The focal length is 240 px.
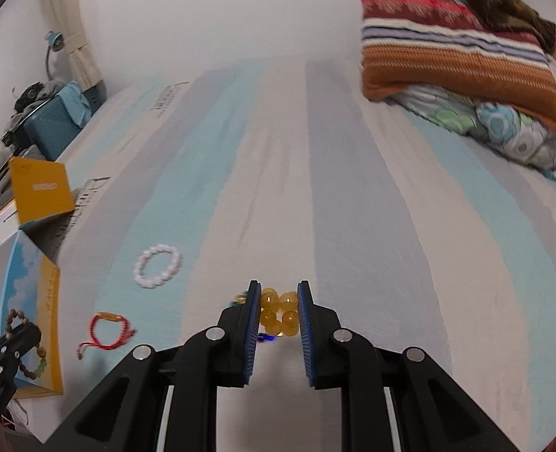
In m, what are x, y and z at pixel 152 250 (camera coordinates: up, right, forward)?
(-0.034, -0.180, 0.308)

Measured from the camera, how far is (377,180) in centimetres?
37.7

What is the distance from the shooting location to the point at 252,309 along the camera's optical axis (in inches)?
3.56

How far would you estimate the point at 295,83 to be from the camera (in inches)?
27.42

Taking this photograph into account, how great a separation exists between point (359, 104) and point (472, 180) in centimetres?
38.7

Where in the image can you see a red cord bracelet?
(108,329)

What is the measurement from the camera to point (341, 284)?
0.848ft

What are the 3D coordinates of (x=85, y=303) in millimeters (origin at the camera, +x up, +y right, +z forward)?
(-112, -285, 254)

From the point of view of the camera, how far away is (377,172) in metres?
0.392

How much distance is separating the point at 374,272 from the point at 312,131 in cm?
35.9

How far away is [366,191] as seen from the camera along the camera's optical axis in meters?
0.360

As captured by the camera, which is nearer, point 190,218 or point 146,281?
point 146,281

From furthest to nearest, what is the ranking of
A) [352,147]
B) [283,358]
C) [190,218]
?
[352,147] > [190,218] > [283,358]

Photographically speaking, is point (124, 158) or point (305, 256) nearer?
point (305, 256)

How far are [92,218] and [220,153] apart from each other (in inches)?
11.95

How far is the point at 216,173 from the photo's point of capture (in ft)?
1.393

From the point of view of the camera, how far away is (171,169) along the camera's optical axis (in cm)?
45.4

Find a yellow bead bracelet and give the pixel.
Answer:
(278, 312)

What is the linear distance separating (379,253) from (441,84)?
54.9 centimetres
